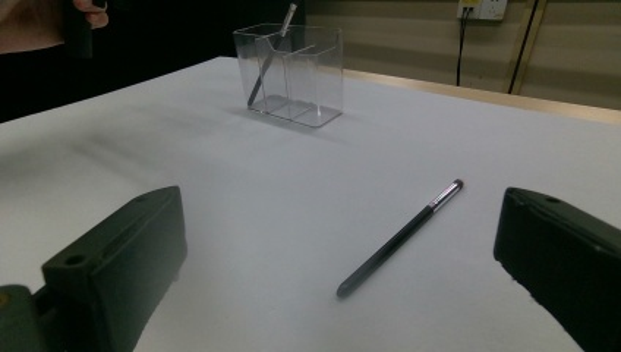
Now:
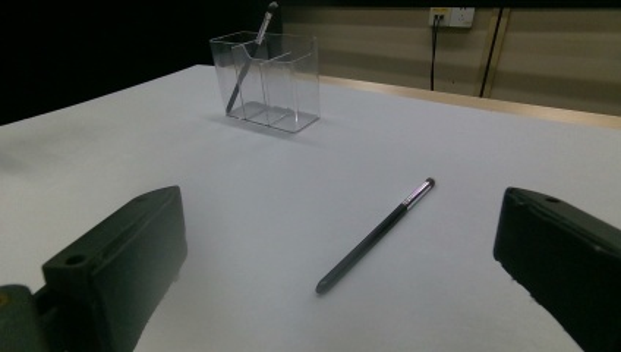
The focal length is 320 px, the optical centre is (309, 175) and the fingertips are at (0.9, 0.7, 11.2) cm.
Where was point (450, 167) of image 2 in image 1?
[478, 169]
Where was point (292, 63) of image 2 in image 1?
[316, 56]
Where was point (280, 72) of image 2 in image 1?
[304, 65]
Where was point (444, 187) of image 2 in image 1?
[472, 189]
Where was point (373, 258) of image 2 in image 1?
[396, 262]
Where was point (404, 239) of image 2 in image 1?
[430, 243]
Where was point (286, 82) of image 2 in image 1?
[309, 76]
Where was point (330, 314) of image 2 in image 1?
[349, 317]
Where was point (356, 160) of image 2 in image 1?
[380, 158]
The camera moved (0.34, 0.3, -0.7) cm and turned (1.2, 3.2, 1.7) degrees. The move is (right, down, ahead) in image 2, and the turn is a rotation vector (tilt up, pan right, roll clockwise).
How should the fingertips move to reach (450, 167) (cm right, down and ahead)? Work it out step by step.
In image 1: (478, 169)
Lens distortion: small
Corrected for the turn = (478, 169) rotated by (-1.2, -3.2, -1.7) degrees = (456, 171)
Parallax in x = 456 - 450 = 6 px, too small to triangulate
Estimated depth ≈ 30.1 cm
Right of the camera = (x - centre x) × depth / focal length = (450 - 309) × 30.1 / 320 = 13.3 cm
Down from the camera = (y - centre y) × depth / focal length = (167 - 175) × 30.1 / 320 = -0.8 cm
Offset = (right, down, depth) - fingertips = (13.3, -0.8, 30.1) - (0.9, 0.7, 11.2) = (12.4, -1.5, 18.9) cm
If I closed now, would that point be between the fingertips? no
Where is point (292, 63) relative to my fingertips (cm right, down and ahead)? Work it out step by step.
In image 1: (316, 56)
Lens distortion: small
Corrected for the turn = (316, 56) rotated by (-1.2, -3.2, -1.7) degrees = (295, 64)
Parallax in x = 295 - 292 = 3 px, too small to triangulate
Estimated depth ≈ 34.0 cm
Right of the camera = (x - centre x) × depth / focal length = (292 - 309) × 34.0 / 320 = -1.8 cm
Down from the camera = (y - centre y) × depth / focal length = (63 - 175) × 34.0 / 320 = -11.9 cm
Offset = (right, down, depth) - fingertips = (-1.8, -11.9, 34.0) - (0.9, 0.7, 11.2) = (-2.7, -12.6, 22.8) cm
If I closed now, would that point be between the fingertips? no
